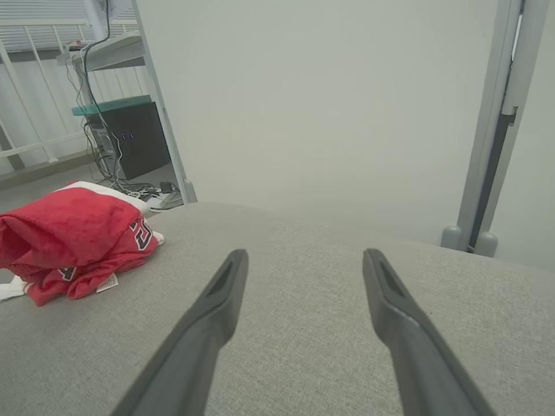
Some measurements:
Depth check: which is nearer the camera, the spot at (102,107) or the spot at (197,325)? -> spot at (197,325)
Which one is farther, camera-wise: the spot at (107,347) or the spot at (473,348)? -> spot at (107,347)
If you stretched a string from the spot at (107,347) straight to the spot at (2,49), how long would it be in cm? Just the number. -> 299.9
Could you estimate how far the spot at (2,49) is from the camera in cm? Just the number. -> 224.0
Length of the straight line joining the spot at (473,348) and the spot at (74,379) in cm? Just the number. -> 34.9
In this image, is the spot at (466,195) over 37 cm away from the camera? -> Yes.
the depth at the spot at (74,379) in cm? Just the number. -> 25.4
